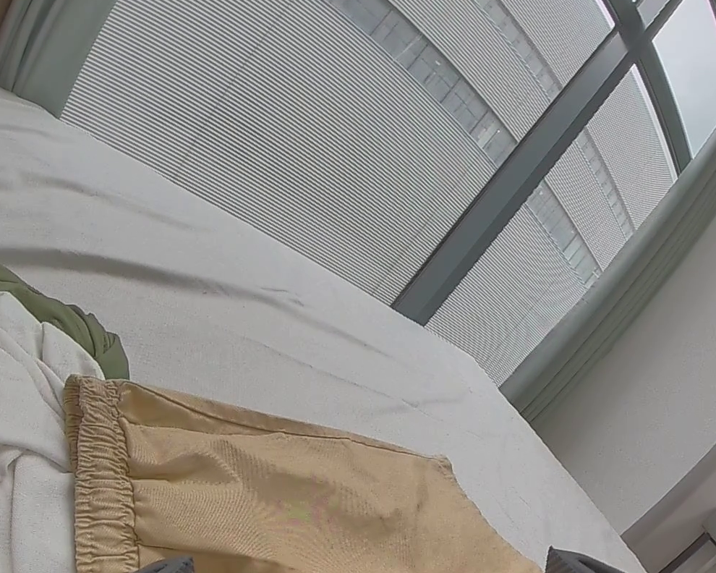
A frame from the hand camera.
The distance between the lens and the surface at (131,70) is 0.89m.
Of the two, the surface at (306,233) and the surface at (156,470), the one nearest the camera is the surface at (156,470).
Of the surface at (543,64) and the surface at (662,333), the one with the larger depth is the surface at (662,333).
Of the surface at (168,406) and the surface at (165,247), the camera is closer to the surface at (168,406).
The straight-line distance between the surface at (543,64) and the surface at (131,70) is 1.40m.
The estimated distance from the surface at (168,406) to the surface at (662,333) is 2.21m.
